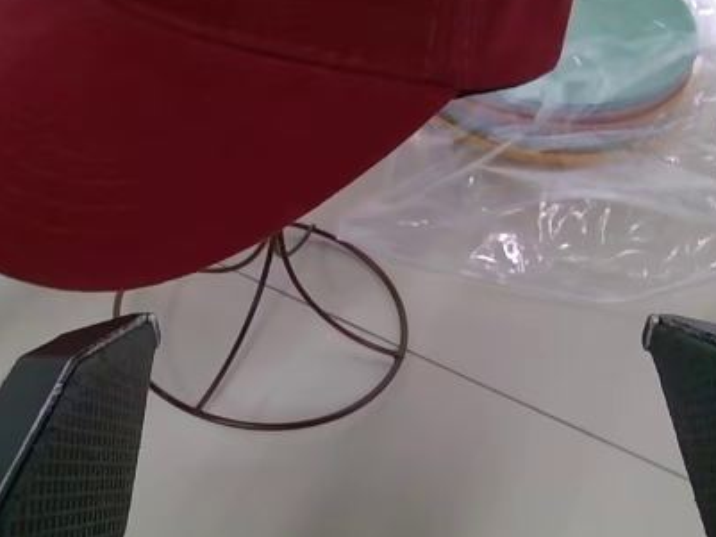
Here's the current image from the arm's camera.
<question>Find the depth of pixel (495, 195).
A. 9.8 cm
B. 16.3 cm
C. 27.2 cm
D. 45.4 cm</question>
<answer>D.</answer>
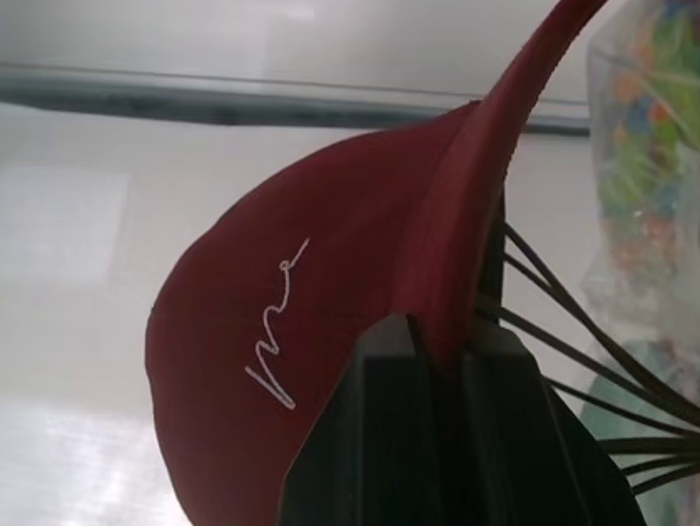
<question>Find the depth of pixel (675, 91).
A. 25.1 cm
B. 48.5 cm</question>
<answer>B.</answer>
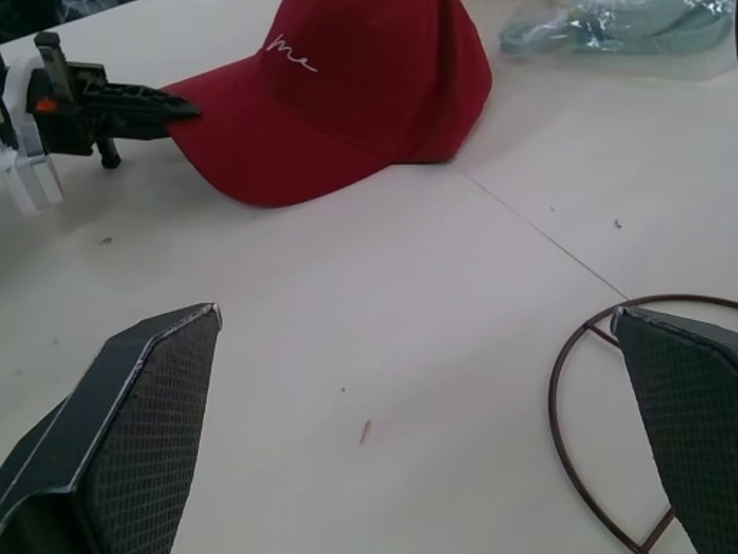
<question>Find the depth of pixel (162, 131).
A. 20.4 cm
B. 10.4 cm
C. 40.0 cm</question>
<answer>C.</answer>
